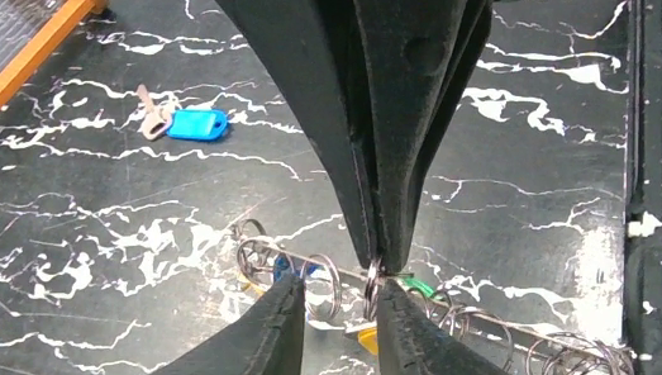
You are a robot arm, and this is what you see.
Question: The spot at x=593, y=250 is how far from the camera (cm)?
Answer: 28.8 cm

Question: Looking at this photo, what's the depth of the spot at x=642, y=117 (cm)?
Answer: 32.0 cm

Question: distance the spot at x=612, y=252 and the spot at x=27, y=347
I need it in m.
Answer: 0.345 m

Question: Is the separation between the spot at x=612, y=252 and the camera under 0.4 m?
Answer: yes

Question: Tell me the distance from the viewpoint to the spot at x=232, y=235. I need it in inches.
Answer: 13.3 in

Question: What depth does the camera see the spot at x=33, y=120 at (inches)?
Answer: 16.5 in

